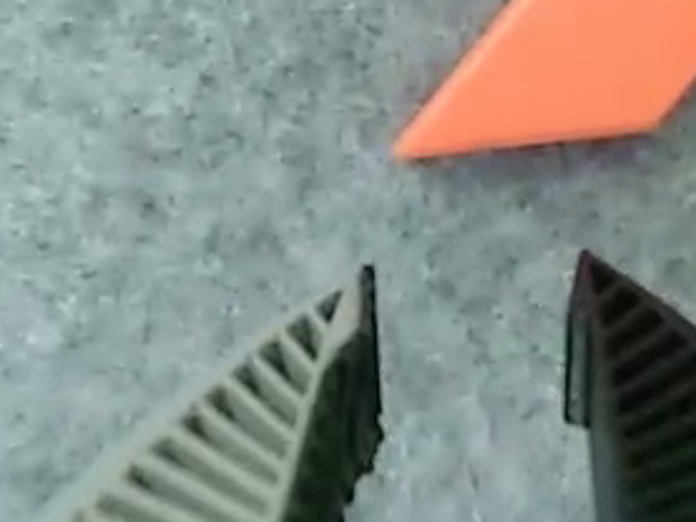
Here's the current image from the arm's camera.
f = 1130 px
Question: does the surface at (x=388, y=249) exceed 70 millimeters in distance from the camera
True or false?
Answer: true

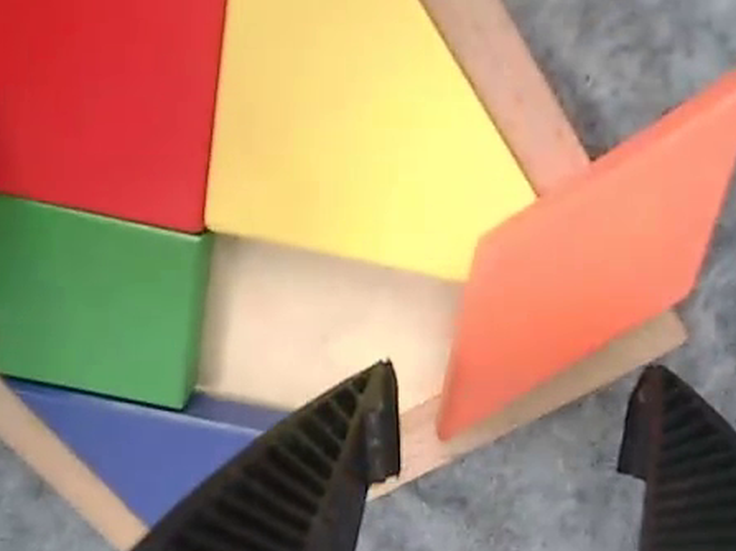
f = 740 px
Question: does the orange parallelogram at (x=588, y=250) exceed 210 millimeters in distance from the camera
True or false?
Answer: false

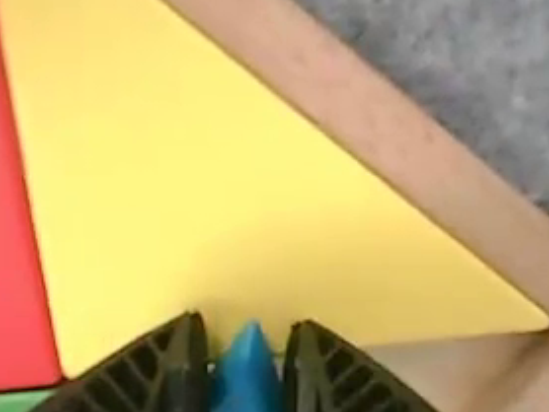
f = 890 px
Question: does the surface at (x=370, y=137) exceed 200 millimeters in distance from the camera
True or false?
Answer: false

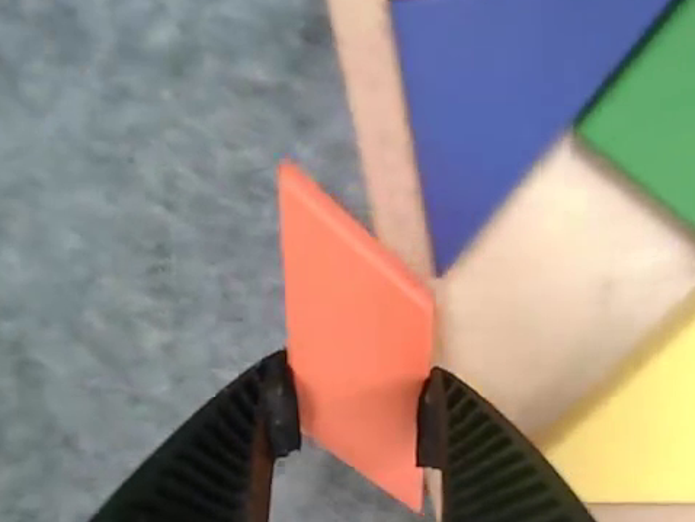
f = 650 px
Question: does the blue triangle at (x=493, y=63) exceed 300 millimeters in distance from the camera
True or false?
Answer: false

